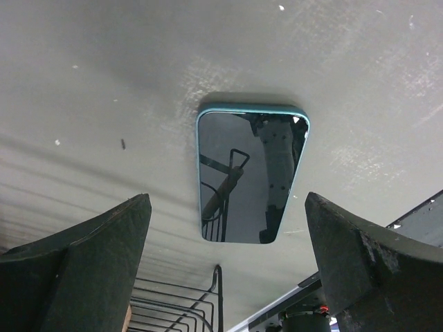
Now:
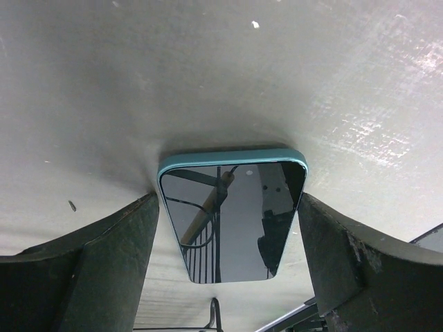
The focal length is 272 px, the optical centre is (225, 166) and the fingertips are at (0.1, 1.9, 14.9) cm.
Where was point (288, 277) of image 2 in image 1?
[285, 249]
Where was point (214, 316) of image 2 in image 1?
[216, 281]
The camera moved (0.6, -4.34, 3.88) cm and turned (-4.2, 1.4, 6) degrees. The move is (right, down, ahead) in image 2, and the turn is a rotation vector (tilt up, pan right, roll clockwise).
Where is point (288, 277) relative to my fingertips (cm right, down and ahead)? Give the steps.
Same point in image 1: (285, 249)
Lens distortion: small
Corrected for the turn = (285, 249) rotated by (4.2, -1.4, -6) degrees = (284, 221)
Shift in y = 221 - 277 = -56 px
Pixels from centre = 221 - 166 = 55 px
Depth = (focal length * move down - pixels from centre * move ahead) / shift = (272 * (-4.34) - 55 * 3.88) / (-56) = (-1180.48 - 213.4) / (-56) = -1393.88 / (-56) = 24.9 cm
Right of the camera ≈ 5.8 cm
Down from the camera ≈ 10.3 cm
From the fingertips = (right, down, depth) - fingertips = (5.8, 10.3, 24.9) - (0.1, 1.9, 14.9) = (5.7, 8.4, 10.0) cm
Is that point where the fingertips would close? no
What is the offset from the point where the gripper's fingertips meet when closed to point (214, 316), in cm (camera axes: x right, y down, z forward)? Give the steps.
Same point in image 1: (216, 281)
Lens distortion: small
Corrected for the turn = (216, 281) rotated by (4.2, -1.4, -6) degrees = (220, 259)
Shift in y = 259 - 316 = -57 px
Pixels from centre = 259 - 166 = 93 px
Depth = (focal length * move down - pixels from centre * move ahead) / shift = (272 * (-4.34) - 93 * 3.88) / (-57) = (-1180.48 - 360.84) / (-57) = -1541.32 / (-57) = 27.0 cm
Right of the camera ≈ -1.1 cm
Down from the camera ≈ 15.1 cm
From the fingertips = (right, down, depth) - fingertips = (-1.1, 15.1, 27.0) - (0.1, 1.9, 14.9) = (-1.2, 13.2, 12.1) cm
Is that point where the fingertips would close? no
